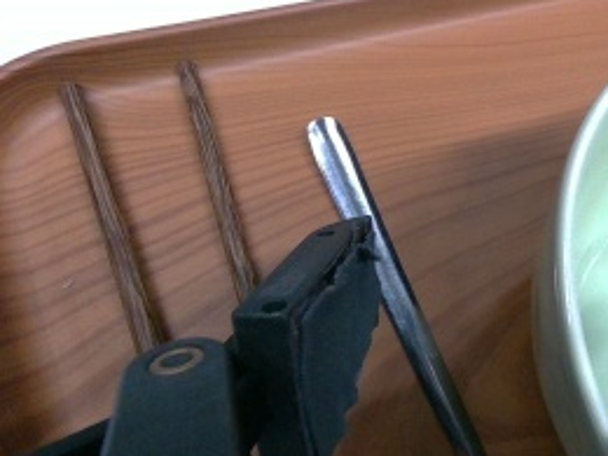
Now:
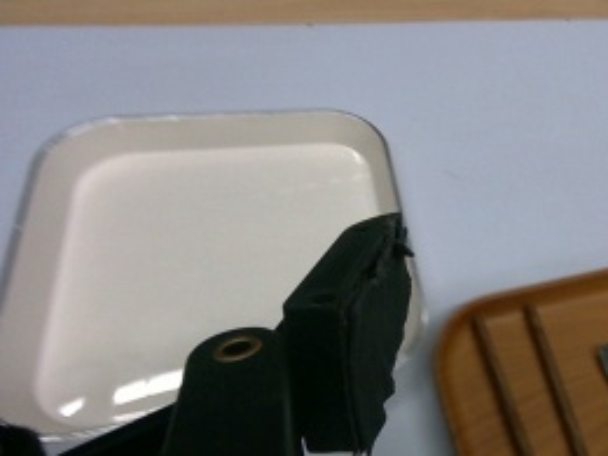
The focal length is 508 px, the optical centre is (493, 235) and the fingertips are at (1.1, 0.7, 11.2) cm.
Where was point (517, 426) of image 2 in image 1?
[133, 265]
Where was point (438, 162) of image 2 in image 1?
out of view
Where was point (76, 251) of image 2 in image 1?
out of view
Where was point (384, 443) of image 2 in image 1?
out of view
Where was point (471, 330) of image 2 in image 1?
[62, 111]
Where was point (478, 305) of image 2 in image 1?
[46, 58]
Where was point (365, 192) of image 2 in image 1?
out of view
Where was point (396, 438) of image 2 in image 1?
out of view
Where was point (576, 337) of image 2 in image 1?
[269, 114]
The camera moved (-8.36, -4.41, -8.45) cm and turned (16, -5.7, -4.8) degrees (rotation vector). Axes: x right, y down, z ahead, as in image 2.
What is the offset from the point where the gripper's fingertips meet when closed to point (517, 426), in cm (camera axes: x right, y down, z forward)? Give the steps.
Match in image 1: (133, 265)
Lens distortion: small
Without the rotation = (133, 265) rotated by (-16, 5.7, 4.8) degrees = (183, 378)
Parallax in x = 183 − 517 = -334 px
Pixels from centre = 183 − 493 = -310 px
Depth = (focal length × move right − pixels from centre × move ahead) / parallax = (508 × (-8.36) − (-310) × (-8.45)) / (-334) = (-4246.88 − 2619.5) / (-334) = -6866.38 / (-334) = 20.6 cm
Right of the camera = (x − centre x) × depth / focal length = (517 − 493) × 20.6 / 508 = 1.0 cm
Down from the camera = (y − centre y) × depth / focal length = (426 − 235) × 20.6 / 508 = 7.7 cm
Offset = (right, down, depth) − fingertips = (1.0, 7.7, 20.6) − (1.1, 0.7, 11.2) = (-0.1, 7.0, 9.4) cm
Between the fingers? no
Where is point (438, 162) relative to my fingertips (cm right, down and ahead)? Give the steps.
Match in image 1: out of view, so can't triangulate
Depth ≈ 28.5 cm
Right of the camera = (x − centre x) × depth / focal length = (438 − 493) × 28.5 / 508 = -3.1 cm
Down from the camera = (y − centre y) × depth / focal length = (162 − 235) × 28.5 / 508 = -4.1 cm
Offset = (right, down, depth) − fingertips = (-3.1, -4.1, 28.5) − (1.1, 0.7, 11.2) = (-4.2, -4.8, 17.3) cm
Between the fingers? no
